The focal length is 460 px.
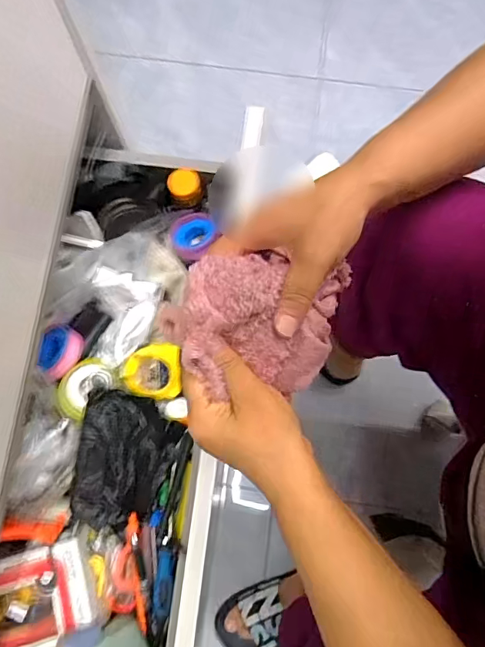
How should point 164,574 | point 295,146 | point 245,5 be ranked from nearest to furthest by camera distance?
point 164,574 < point 295,146 < point 245,5

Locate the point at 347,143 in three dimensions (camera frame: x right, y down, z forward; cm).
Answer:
(22.8, -39.0, 99.2)

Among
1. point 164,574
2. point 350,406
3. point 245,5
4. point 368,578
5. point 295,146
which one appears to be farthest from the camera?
point 245,5

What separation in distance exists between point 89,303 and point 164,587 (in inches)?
15.14

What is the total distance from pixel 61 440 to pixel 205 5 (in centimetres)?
108.6

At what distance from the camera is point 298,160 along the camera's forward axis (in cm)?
101.3

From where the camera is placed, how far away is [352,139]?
98.9cm

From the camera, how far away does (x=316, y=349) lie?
0.33m

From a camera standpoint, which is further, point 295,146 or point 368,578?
point 295,146

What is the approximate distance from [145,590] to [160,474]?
13.9 centimetres

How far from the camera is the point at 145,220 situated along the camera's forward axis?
66.8cm

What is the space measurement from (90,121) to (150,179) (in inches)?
4.26

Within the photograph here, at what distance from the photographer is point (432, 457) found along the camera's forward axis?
0.81 metres

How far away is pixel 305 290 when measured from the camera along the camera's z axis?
31.3 centimetres

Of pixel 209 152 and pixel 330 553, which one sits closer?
pixel 330 553

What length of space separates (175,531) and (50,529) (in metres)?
0.17

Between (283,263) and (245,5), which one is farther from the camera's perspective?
(245,5)

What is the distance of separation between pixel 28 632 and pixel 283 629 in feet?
1.09

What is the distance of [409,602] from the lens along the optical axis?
0.30 meters

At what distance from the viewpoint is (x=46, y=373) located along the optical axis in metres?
0.62

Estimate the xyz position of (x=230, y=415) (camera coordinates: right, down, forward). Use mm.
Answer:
(-8, 63, 311)

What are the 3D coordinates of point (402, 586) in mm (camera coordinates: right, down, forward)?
(107, 177, 308)

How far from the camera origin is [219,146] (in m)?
1.05
